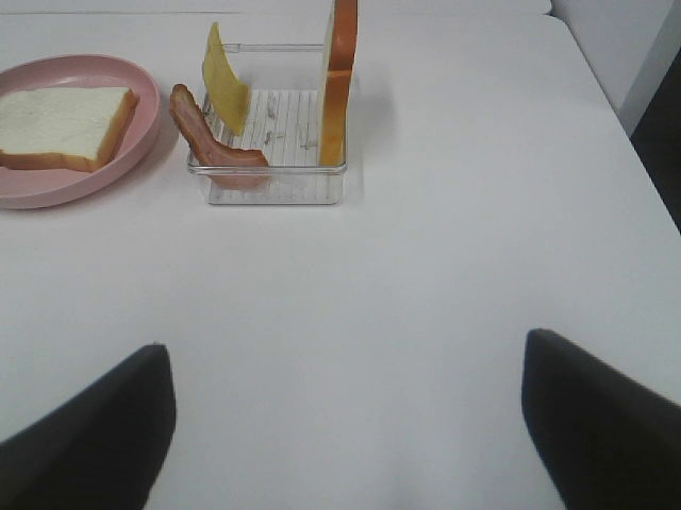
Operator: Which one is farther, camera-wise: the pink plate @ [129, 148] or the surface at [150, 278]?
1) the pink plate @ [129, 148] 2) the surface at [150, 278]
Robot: 1
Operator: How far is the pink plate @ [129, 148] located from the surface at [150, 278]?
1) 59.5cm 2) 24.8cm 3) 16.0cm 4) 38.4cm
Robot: 3
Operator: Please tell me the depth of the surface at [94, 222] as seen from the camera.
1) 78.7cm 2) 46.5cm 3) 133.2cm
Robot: 2
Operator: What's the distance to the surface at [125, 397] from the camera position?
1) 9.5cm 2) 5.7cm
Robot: 1
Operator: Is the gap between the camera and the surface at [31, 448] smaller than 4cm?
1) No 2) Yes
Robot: 1
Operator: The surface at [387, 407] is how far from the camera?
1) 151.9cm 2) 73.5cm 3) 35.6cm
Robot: 3
